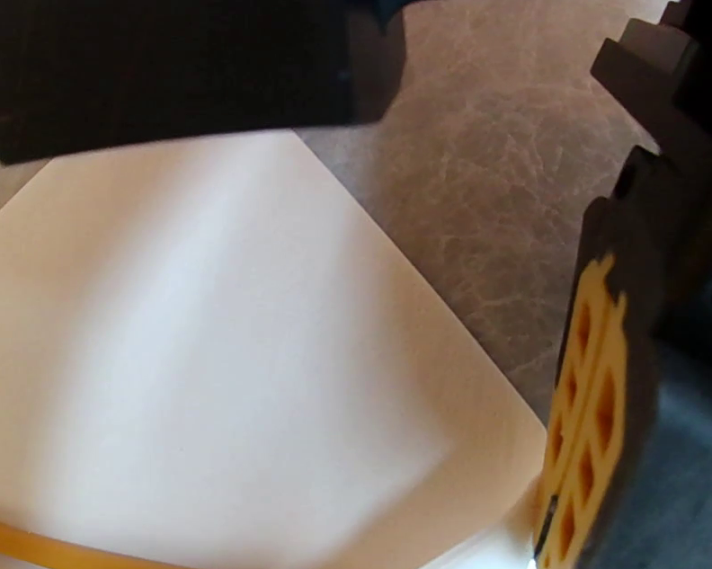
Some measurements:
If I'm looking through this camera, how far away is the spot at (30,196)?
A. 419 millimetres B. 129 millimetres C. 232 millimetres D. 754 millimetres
B
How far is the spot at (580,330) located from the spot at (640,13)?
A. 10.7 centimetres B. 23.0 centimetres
A
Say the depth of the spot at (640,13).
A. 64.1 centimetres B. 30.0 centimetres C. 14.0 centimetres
C
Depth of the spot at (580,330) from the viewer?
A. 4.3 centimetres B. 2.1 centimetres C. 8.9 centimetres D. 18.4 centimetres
C
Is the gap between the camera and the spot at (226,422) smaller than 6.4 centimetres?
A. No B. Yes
A
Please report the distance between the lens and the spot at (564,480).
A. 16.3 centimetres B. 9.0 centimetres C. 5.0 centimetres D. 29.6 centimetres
B
